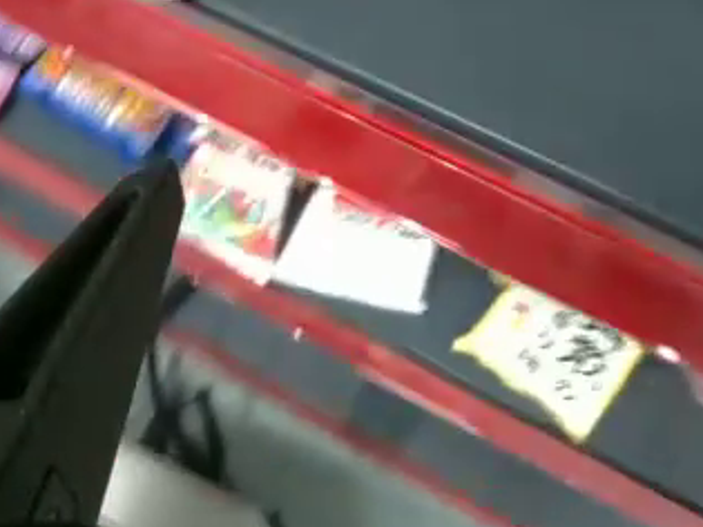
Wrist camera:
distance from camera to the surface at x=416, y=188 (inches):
10.4
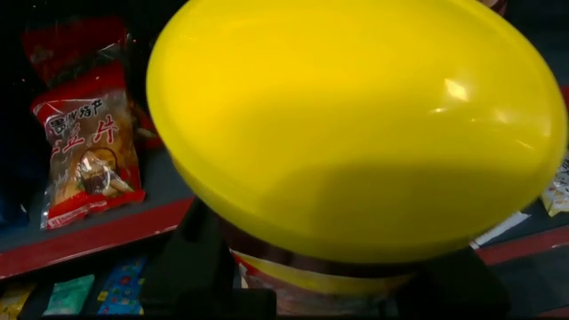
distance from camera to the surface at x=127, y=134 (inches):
19.2
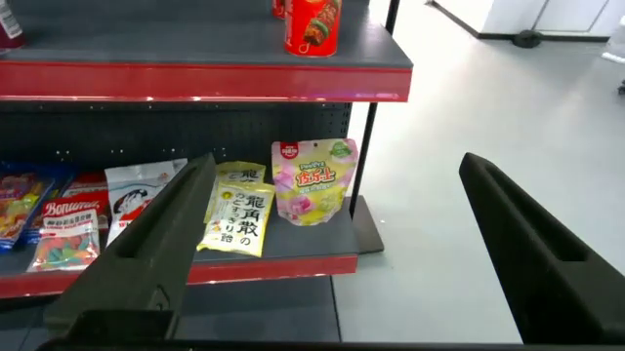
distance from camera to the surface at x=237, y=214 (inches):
27.7
